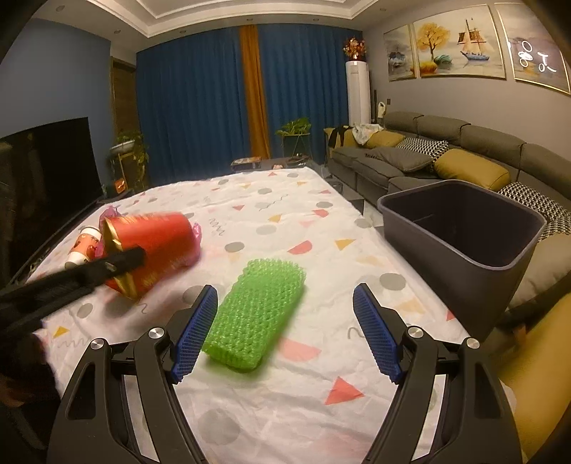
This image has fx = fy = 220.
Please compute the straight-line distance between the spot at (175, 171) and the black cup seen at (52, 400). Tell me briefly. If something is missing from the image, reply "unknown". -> unknown
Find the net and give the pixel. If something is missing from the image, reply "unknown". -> unknown
